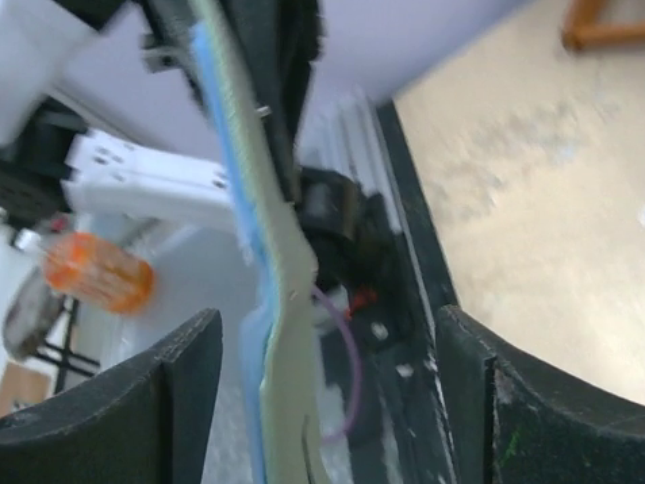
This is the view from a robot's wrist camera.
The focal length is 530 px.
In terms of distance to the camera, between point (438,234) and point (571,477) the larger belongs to point (438,234).
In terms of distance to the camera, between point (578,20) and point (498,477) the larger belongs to point (578,20).
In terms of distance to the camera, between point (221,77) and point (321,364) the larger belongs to point (321,364).
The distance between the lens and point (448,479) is 44.0 cm.
